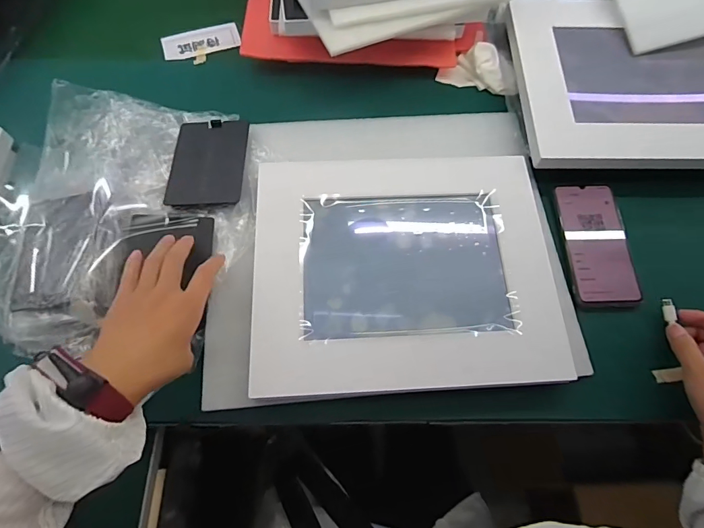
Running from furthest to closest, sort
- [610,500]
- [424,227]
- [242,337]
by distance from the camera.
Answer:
[610,500], [424,227], [242,337]

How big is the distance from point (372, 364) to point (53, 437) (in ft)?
0.815

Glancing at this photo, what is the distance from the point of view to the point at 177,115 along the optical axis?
1.699 ft

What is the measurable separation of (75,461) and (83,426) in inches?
0.87

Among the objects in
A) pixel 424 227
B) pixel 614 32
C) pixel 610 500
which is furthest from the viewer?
pixel 610 500

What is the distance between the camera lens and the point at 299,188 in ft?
1.511

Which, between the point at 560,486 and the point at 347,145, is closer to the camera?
the point at 347,145

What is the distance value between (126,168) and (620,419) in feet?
1.868

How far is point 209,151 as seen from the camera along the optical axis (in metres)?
0.491

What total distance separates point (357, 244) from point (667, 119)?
39.9cm

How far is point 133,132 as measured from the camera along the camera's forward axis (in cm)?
48.7

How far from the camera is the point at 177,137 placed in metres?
0.505

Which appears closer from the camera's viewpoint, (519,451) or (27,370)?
(27,370)

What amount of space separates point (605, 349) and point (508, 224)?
158mm

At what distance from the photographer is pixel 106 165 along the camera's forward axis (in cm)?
45.6

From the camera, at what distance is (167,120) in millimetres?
509

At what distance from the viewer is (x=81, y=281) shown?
39.9 cm

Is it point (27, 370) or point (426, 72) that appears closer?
point (27, 370)

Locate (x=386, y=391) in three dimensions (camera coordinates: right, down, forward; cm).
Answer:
(3.3, 12.2, 40.1)

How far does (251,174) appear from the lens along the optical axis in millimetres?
489

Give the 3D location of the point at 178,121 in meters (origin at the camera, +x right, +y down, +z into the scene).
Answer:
(-0.209, -0.173, 0.514)

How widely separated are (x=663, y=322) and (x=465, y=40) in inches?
16.54

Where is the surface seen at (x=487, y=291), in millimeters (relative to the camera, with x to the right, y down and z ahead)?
(136, 27, 416)
